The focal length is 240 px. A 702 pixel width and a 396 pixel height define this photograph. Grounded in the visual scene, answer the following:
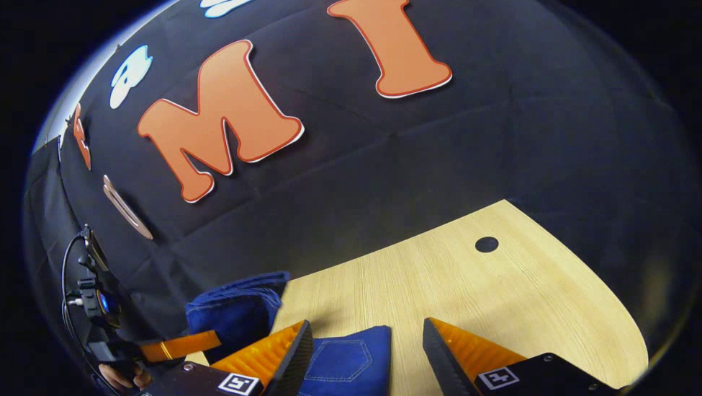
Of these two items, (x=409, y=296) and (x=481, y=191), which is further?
(x=481, y=191)

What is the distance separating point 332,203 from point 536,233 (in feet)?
1.499

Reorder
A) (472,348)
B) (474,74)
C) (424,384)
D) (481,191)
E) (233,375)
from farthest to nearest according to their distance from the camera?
(481,191), (474,74), (424,384), (472,348), (233,375)

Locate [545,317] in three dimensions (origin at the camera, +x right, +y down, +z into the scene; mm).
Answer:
(301, 195, 211)

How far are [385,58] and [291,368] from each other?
474mm

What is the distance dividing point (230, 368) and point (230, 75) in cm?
49.2

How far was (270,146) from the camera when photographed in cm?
42.4

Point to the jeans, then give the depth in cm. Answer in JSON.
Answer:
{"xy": [348, 379], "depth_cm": 24.4}

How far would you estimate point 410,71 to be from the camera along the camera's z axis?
35.5 cm

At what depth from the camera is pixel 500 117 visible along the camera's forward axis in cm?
39.0

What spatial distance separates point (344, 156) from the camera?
0.441 meters

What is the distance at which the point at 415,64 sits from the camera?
13.69 inches

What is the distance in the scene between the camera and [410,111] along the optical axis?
397 mm

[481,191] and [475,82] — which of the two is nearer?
[475,82]

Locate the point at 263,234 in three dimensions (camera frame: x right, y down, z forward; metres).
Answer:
(-0.214, 0.097, 0.529)

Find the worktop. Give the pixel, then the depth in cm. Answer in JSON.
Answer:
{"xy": [473, 293], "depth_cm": 32.7}

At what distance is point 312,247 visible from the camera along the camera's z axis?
21.78 inches

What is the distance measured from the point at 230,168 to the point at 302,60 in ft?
0.933

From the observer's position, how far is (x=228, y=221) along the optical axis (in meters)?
0.507
